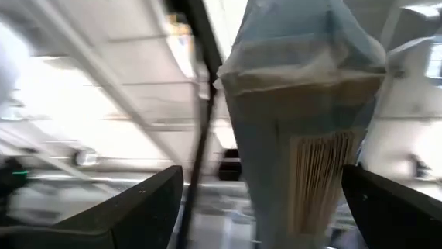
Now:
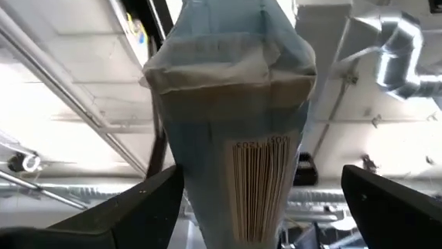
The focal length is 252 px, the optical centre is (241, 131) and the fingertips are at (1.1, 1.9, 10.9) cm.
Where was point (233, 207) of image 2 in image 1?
[291, 200]
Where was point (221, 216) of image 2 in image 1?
[278, 209]
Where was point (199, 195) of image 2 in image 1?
[259, 189]
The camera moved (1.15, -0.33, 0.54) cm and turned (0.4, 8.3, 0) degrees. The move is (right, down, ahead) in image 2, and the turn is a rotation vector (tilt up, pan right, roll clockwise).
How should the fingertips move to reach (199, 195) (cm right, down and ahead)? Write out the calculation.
In image 1: (259, 189)
Lens distortion: small
With the camera's turn undone = (259, 189) rotated by (-0.4, -8.3, 0) degrees = (222, 191)
Disparity in x = 222 - 199 = 23 px
Pixels from centre = 222 - 241 = -19 px
Depth = (focal length × move right - pixels from centre × move ahead) / disparity = (252 × 1.15 - (-19) × 0.54) / 23 = (289.8 - (-10.26)) / 23 = 300.06 / 23 = 13.0 cm
Right of the camera = (x - centre x) × depth / focal length = (199 - 241) × 13.0 / 252 = -2.2 cm
Down from the camera = (y - centre y) × depth / focal length = (195 - 131) × 13.0 / 252 = 3.3 cm
Offset = (right, down, depth) - fingertips = (-2.2, 3.3, 13.0) - (1.1, 1.9, 10.9) = (-3.3, 1.4, 2.1) cm
Between the fingers? no
